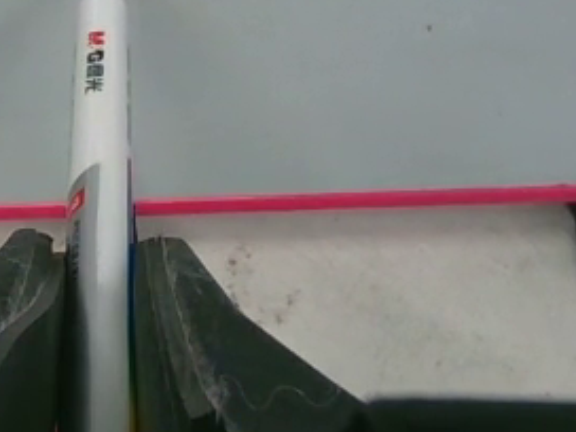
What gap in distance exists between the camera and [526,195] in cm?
26.9

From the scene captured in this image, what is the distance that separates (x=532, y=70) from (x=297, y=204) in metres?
0.070

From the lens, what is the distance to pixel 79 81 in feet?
0.514

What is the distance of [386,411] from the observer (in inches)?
1.36

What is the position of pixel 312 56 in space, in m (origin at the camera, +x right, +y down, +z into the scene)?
(0.005, -0.039, 0.228)

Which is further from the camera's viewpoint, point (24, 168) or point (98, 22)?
point (24, 168)

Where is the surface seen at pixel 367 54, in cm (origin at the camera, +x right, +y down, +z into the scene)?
(1.9, -4.0, 22.9)

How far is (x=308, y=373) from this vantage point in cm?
9.1

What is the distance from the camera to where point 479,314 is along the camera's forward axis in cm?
28.2

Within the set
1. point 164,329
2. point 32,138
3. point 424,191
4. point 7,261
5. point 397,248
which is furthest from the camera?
point 397,248

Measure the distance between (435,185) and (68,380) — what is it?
0.165m

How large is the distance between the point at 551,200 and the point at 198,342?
19.5cm

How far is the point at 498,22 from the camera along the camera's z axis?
22.7cm

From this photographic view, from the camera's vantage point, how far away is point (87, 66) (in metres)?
0.157

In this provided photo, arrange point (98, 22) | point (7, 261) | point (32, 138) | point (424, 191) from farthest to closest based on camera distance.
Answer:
1. point (424, 191)
2. point (32, 138)
3. point (98, 22)
4. point (7, 261)

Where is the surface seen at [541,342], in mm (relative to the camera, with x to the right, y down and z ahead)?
(70, 35, 282)

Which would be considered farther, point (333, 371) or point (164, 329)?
point (333, 371)

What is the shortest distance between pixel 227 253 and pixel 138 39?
0.082 metres

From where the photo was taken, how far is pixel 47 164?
241 mm

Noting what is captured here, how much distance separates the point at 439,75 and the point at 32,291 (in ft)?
0.491

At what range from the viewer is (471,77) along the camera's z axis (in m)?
0.238

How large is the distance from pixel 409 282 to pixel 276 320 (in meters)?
0.041

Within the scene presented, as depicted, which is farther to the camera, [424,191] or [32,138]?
[424,191]
